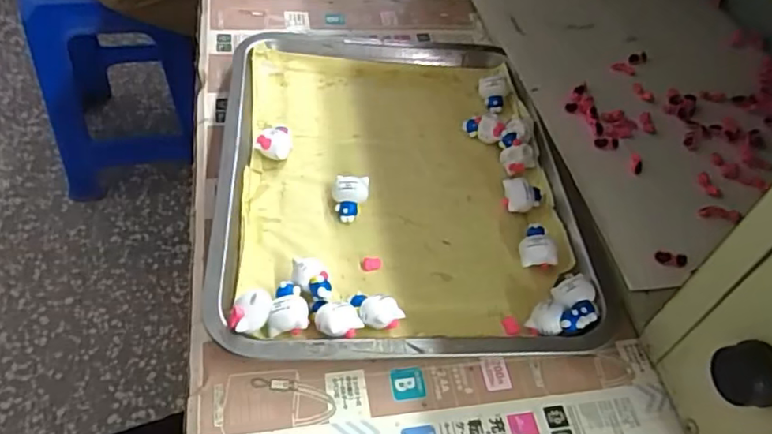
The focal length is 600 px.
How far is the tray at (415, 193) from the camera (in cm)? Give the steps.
Endpoints: (201, 297), (609, 297)
Real span ≈ 30.7 cm
Span in the image = 609 − 201 = 408 px
Distance = focal length × real span / span in the image = 600 × 30.7 / 408 = 45.1 cm
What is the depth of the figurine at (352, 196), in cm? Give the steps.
Endpoints: (349, 175), (349, 223)
Real span ≈ 3.4 cm
Span in the image = 223 − 175 = 48 px
Distance = focal length × real span / span in the image = 600 × 3.4 / 48 = 42.5 cm
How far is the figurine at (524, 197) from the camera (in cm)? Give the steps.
Endpoints: (504, 195), (542, 195)
Real span ≈ 2.9 cm
Span in the image = 542 − 504 = 38 px
Distance = focal length × real span / span in the image = 600 × 2.9 / 38 = 45.8 cm
